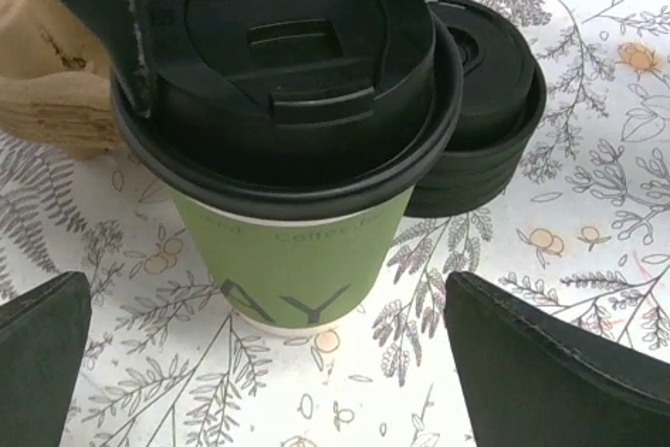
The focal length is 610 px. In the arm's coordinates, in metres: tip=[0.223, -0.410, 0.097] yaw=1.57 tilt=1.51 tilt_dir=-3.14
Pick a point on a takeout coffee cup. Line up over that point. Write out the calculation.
Takeout coffee cup: at (287, 122)
Going straight down, the gripper lands at: (269, 276)
Gap right in the image ≈ 0.005 m
Gap up in the image ≈ 0.014 m
Image right, in the arm's axes = (cos(yaw), sin(yaw)) = (cos(1.57), sin(1.57)) = (0.001, 1.000)
Image up, in the arm's axes = (-sin(yaw), cos(yaw)) = (-1.000, 0.001)
Move = gap right × image right + gap up × image up = 0.005 × (0.001, 1.000) + 0.014 × (-1.000, 0.001) = (-0.014, 0.005) m
Target = tip + move = (0.223, -0.410) + (-0.014, 0.005) = (0.209, -0.405) m
Distance to move = √((-0.014)² + 0.005²) = 0.015 m
Already lined up (within 0.02 m)? 0.015 < 0.02, so yes
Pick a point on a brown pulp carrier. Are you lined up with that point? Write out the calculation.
Brown pulp carrier: at (36, 51)
Going straight down, the gripper lands at: (269, 276)
Gap right in the image ≈ -0.103 m
Gap up in the image ≈ 0.132 m
Image right, in the arm's axes = (cos(yaw), sin(yaw)) = (cos(1.57), sin(1.57)) = (0.001, 1.000)
Image up, in the arm's axes = (-sin(yaw), cos(yaw)) = (-1.000, 0.001)
Move = gap right × image right + gap up × image up = -0.103 × (0.001, 1.000) + 0.132 × (-1.000, 0.001) = (-0.132, -0.103) m
Target = tip + move = (0.223, -0.410) + (-0.132, -0.103) = (0.091, -0.513) m
Distance to move = √((-0.132)² + (-0.103)²) = 0.167 m
Lined up (within 0.02 m)? 0.167 ≥ 0.02, so no
